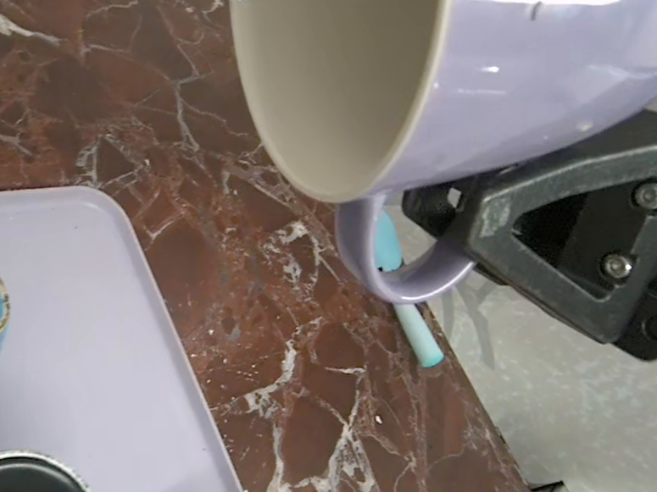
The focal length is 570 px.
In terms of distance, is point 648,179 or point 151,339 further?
point 151,339

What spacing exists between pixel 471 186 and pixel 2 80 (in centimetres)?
41.6

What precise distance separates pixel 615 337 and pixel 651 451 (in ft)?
1.997

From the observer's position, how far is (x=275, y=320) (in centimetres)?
52.6

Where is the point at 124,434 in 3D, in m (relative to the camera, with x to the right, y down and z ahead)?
(-0.136, 0.117, 0.364)

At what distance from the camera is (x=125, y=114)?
0.508m

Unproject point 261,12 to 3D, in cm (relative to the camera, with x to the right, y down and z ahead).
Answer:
(-1.9, -5.9, 15.1)

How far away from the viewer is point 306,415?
0.501 m

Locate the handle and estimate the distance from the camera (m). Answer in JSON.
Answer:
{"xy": [446, 274], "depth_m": 0.171}

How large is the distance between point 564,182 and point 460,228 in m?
0.032

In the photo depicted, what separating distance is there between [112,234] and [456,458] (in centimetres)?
42.0

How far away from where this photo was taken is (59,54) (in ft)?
1.583

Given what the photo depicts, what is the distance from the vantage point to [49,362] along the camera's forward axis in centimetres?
34.9

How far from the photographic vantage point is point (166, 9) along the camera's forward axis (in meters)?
0.637

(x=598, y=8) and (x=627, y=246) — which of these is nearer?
(x=598, y=8)

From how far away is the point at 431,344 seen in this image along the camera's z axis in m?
0.647

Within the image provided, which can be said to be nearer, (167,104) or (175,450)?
(175,450)

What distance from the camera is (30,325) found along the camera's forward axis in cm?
34.9
